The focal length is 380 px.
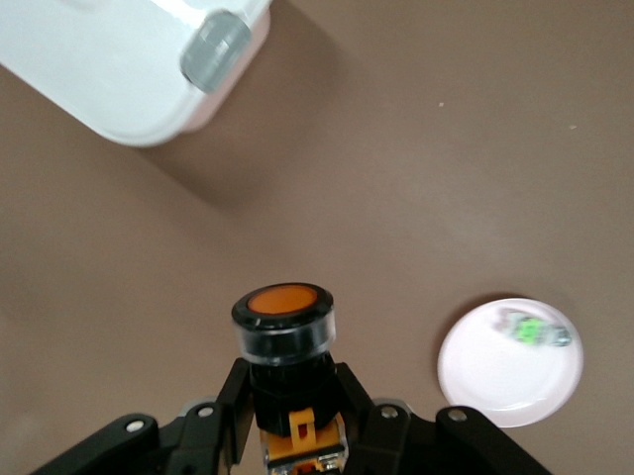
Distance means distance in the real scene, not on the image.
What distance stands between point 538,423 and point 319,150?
48.7 cm

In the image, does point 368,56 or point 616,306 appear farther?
point 616,306

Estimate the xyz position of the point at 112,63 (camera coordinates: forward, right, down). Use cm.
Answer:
(32.9, -17.9, -15.2)

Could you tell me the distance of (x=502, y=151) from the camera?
0.480 metres

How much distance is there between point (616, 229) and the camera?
1.616 ft

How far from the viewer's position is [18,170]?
49.7 cm

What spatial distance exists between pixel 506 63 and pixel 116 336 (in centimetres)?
62.4

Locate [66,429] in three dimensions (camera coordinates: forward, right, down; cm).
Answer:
(55.4, -36.8, 27.9)

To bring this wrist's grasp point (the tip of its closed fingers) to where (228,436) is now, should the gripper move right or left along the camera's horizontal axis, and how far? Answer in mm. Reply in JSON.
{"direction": "left", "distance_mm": 17}

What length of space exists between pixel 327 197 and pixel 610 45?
38.7cm

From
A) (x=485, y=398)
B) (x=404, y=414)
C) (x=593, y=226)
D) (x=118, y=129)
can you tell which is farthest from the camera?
(x=485, y=398)

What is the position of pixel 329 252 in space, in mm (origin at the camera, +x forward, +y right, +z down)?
(505, 13, 18)

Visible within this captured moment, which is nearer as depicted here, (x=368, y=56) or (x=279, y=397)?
(x=279, y=397)

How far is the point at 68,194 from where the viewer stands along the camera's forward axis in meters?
0.500

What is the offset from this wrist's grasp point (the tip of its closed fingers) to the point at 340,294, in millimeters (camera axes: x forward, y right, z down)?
(350, 39, 14)

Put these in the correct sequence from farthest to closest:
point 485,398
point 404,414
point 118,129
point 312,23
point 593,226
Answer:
point 485,398 > point 593,226 > point 312,23 > point 118,129 > point 404,414

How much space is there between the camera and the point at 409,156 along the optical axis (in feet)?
1.588

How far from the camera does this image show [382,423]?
0.357ft

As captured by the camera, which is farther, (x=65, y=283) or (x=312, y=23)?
(x=65, y=283)

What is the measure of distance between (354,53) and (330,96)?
2.28 inches

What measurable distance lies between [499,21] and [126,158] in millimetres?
494

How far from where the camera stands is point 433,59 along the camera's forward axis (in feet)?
1.526

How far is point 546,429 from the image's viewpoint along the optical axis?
0.539 metres

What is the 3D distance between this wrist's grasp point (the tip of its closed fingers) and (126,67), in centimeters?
31.0

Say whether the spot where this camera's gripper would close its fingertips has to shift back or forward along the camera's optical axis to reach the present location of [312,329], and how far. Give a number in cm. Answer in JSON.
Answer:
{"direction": "back", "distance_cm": 3.9}

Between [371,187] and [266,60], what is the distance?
20.3 cm

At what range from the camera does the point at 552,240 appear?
0.497 meters
